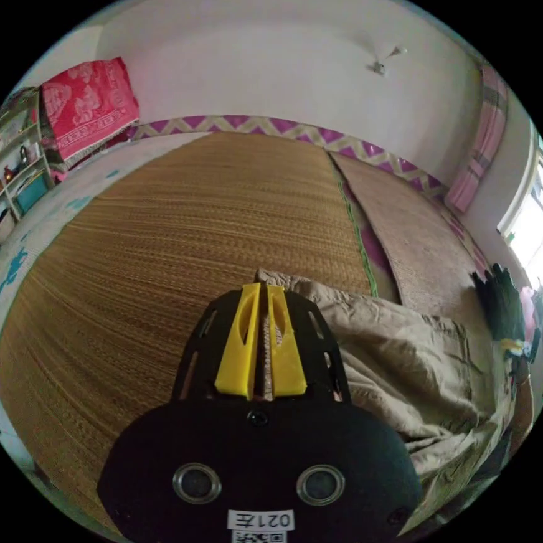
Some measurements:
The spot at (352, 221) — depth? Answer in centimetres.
52.6 centimetres

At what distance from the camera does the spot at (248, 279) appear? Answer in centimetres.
31.9 centimetres

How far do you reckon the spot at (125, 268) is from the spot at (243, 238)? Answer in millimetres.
272 millimetres

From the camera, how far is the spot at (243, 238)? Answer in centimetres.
39.3 centimetres

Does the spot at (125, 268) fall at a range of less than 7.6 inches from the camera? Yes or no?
No

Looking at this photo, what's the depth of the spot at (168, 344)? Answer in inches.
8.8 inches

